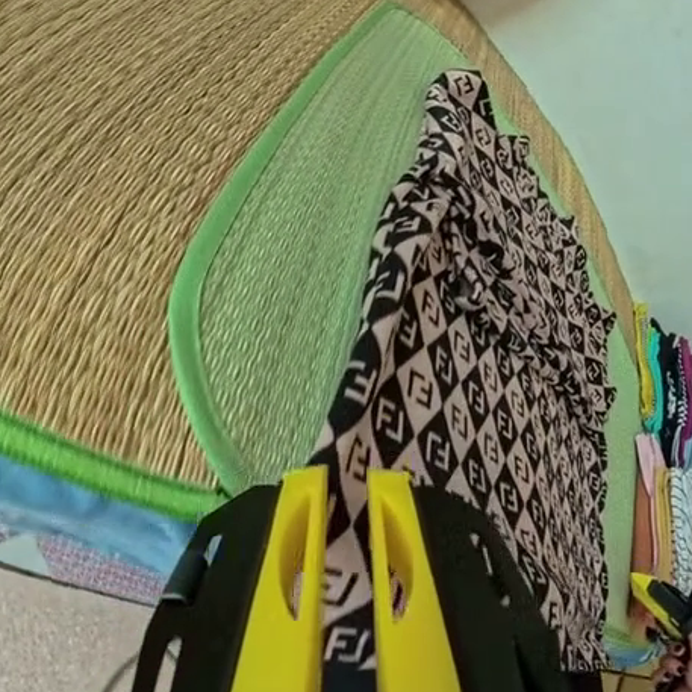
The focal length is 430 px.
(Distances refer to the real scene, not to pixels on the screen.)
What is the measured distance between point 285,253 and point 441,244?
0.617 ft

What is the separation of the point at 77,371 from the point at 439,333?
27.5 cm

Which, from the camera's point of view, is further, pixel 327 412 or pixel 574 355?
pixel 574 355

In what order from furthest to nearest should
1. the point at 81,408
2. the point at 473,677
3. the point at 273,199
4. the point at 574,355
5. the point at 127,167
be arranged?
the point at 574,355
the point at 273,199
the point at 127,167
the point at 81,408
the point at 473,677

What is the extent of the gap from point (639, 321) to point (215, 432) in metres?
1.49

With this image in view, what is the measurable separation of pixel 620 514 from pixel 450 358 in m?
0.74

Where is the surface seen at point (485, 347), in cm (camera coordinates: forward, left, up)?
(43.1, -14.1, 0.3)

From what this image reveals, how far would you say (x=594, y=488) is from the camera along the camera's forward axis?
61.0 centimetres

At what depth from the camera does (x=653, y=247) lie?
111.2 cm

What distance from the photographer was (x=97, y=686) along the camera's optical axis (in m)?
0.51

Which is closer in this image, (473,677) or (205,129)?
(473,677)

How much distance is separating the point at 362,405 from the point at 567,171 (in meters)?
0.99

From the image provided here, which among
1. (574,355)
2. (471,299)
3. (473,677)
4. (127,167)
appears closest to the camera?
(473,677)

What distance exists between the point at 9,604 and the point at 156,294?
0.67 metres

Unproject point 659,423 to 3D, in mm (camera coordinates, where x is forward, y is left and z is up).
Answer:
(1081, -940, -163)

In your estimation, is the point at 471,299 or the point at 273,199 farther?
the point at 471,299

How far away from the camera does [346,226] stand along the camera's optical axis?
329mm

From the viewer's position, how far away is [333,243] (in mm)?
313

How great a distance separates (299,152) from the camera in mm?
316

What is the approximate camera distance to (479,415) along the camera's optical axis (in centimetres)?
38.4

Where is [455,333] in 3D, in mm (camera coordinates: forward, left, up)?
(387, -97, 14)

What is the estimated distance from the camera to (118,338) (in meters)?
0.18

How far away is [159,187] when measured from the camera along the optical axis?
0.23m
